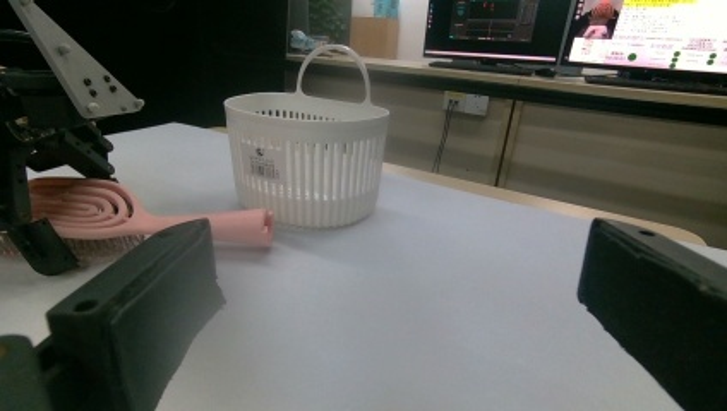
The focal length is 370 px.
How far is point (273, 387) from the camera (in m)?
0.187
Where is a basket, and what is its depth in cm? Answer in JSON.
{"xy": [306, 141], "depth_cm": 29.9}
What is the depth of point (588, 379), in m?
0.201
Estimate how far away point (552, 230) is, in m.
0.366
